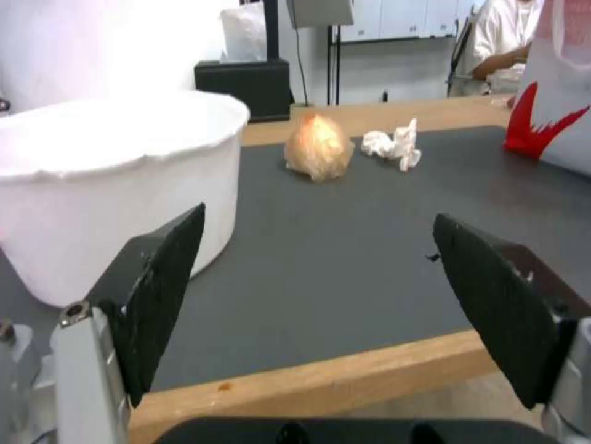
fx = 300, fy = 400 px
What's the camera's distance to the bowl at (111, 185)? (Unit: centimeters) 18
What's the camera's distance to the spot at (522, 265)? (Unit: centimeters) 9
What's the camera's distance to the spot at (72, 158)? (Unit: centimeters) 31
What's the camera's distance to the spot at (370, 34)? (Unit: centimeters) 284
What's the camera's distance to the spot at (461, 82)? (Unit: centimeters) 215
